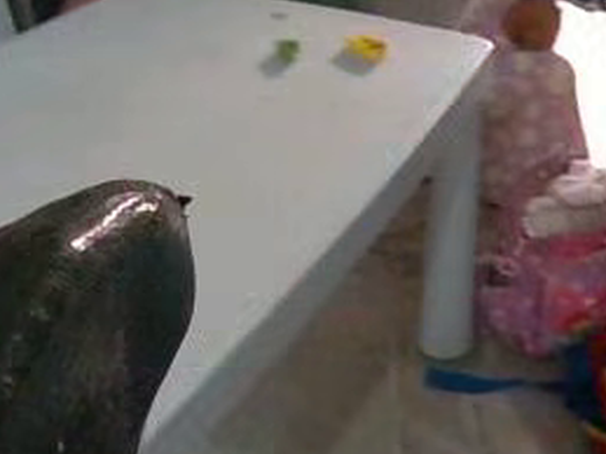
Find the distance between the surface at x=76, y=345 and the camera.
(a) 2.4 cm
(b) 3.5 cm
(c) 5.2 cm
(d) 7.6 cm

d

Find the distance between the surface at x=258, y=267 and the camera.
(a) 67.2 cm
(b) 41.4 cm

a

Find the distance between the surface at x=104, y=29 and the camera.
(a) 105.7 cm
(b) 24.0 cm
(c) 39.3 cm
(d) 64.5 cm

a

